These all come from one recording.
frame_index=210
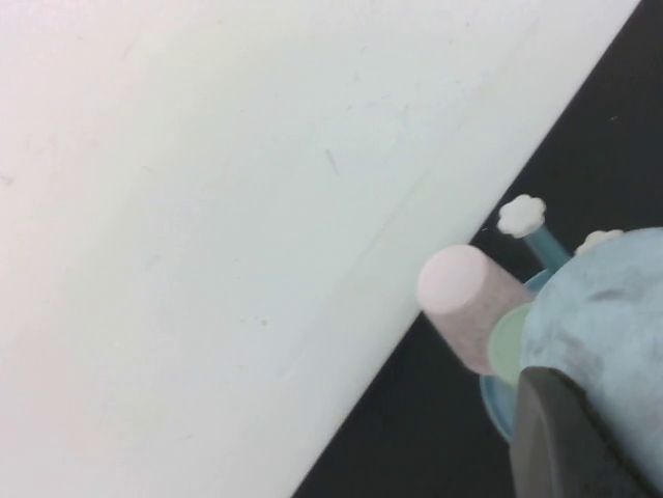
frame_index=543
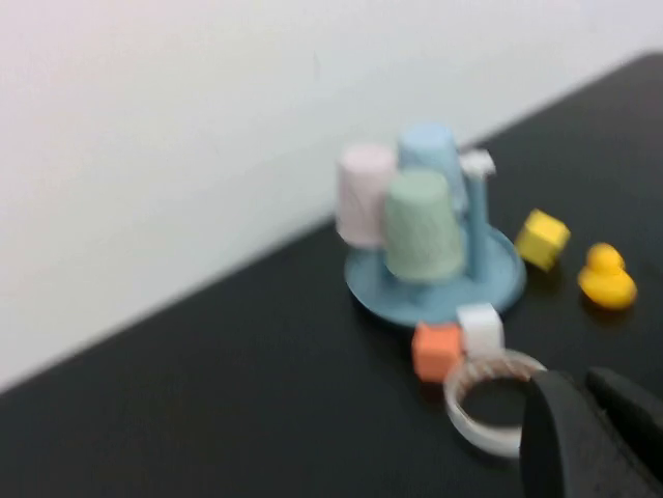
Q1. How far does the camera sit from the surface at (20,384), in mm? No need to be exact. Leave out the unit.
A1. 650

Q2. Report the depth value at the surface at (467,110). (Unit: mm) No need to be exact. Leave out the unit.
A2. 956

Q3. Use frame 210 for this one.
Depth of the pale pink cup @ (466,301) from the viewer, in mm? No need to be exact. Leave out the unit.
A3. 456

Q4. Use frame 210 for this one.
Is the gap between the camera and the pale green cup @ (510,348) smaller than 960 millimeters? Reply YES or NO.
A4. YES

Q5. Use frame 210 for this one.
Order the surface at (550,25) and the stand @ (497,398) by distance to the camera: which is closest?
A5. stand @ (497,398)

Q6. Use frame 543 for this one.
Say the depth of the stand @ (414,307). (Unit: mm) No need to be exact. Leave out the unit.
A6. 671

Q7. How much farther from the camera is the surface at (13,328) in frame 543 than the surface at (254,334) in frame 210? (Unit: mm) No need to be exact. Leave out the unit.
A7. 91

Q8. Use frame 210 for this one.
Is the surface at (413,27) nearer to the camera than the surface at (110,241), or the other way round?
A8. surface at (110,241)

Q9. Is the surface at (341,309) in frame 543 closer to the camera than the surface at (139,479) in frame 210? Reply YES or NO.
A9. NO

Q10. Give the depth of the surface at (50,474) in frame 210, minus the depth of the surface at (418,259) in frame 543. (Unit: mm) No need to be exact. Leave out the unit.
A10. -123

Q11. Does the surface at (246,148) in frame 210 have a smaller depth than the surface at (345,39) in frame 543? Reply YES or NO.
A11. YES

